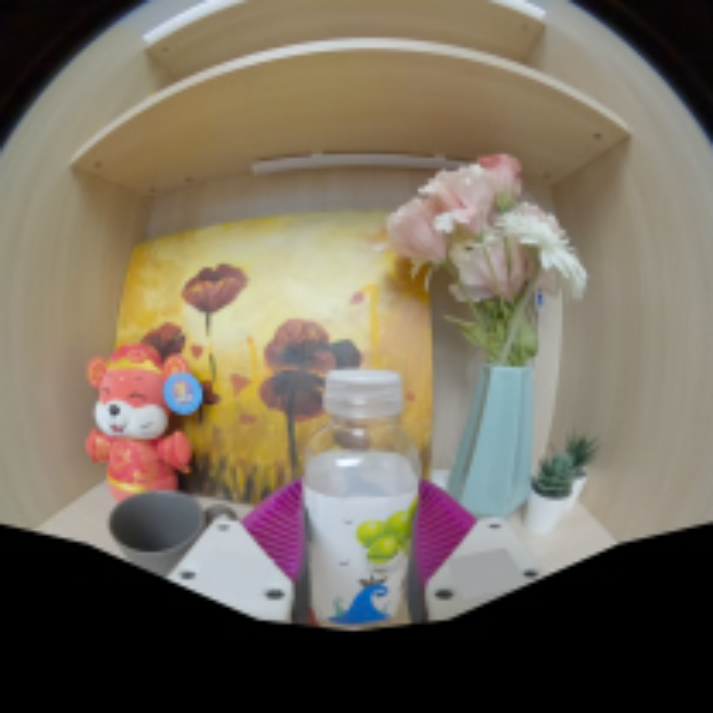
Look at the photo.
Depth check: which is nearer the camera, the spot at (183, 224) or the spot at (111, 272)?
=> the spot at (111, 272)
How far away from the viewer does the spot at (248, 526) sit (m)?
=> 0.097 m
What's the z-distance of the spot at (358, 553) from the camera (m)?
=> 0.107 m
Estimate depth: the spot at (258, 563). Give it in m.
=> 0.073 m
